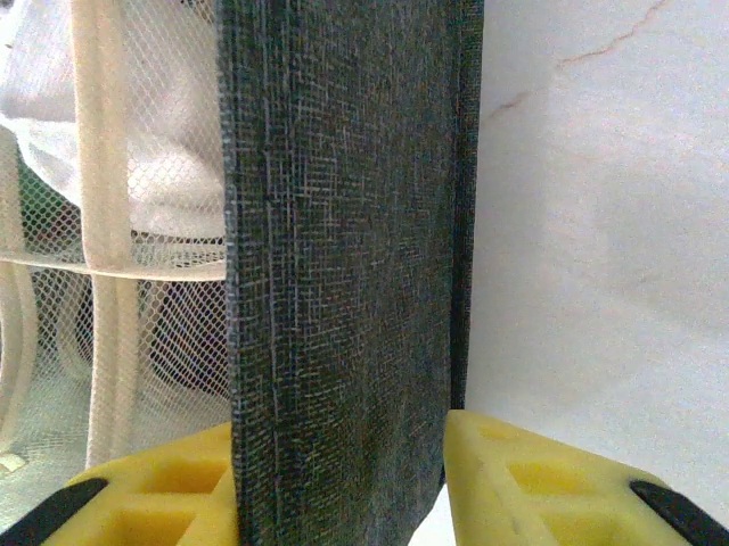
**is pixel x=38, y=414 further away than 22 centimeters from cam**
No.

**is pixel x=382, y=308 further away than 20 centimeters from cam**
No.

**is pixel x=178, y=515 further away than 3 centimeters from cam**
Yes.

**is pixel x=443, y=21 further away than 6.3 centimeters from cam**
Yes.

